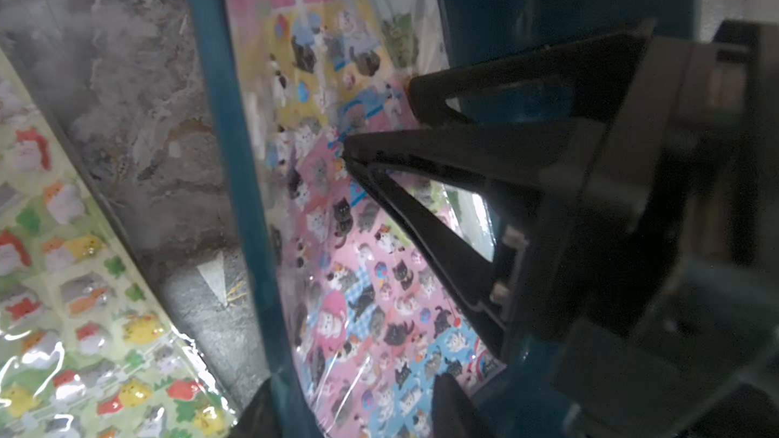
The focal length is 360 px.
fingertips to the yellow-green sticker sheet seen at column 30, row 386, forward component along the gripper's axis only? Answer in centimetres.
approximately 1.5 cm

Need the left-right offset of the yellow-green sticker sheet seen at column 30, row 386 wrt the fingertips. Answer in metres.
0.106 m to the left

